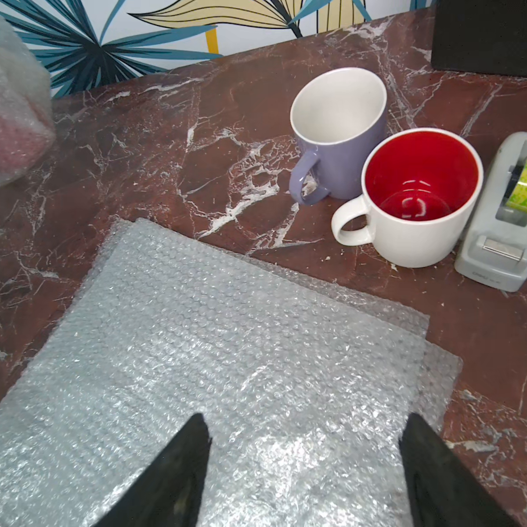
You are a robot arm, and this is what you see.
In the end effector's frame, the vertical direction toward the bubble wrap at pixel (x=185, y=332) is down.
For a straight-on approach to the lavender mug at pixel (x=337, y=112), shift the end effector 34 mm to the right and 78 mm up.
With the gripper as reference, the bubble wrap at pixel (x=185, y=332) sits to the left.
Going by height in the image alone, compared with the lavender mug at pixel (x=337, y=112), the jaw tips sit lower.
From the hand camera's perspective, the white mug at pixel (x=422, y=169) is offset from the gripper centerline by 38 mm up.
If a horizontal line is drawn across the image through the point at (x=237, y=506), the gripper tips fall above it.
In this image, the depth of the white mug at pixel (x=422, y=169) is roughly 261 mm.
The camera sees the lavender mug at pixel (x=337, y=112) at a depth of 308 mm.
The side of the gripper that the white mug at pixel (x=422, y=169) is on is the right.
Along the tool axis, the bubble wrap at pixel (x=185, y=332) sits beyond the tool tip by 184 mm.
